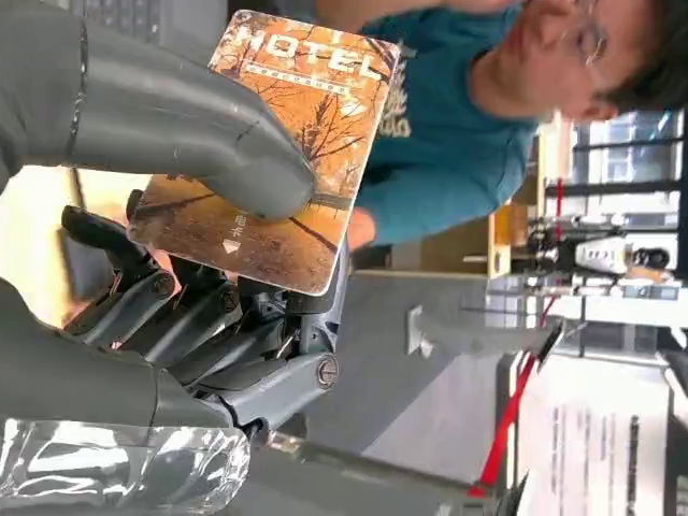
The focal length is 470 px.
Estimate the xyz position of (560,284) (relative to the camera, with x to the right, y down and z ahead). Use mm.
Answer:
(1772, 218, 3985)

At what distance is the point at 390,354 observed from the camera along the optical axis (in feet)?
10.665

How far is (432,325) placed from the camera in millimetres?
3614

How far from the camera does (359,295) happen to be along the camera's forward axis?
9.123ft

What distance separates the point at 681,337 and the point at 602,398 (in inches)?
45.07

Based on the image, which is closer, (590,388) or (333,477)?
(333,477)

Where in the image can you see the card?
[343, 131]

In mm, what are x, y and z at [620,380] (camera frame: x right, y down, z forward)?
(3236, 1439, 5717)

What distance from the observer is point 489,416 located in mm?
5902

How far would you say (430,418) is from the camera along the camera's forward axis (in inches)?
155.32

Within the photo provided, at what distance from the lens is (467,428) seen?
195.62 inches

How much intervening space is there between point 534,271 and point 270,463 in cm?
317.5

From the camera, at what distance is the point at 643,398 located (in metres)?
5.575

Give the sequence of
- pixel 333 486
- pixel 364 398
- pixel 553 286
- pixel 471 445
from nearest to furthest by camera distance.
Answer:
1. pixel 333 486
2. pixel 364 398
3. pixel 553 286
4. pixel 471 445

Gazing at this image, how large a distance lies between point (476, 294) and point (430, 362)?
1.696 metres

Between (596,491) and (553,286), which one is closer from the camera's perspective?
(553,286)

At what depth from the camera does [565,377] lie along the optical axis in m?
6.009

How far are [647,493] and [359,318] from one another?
15.546 feet
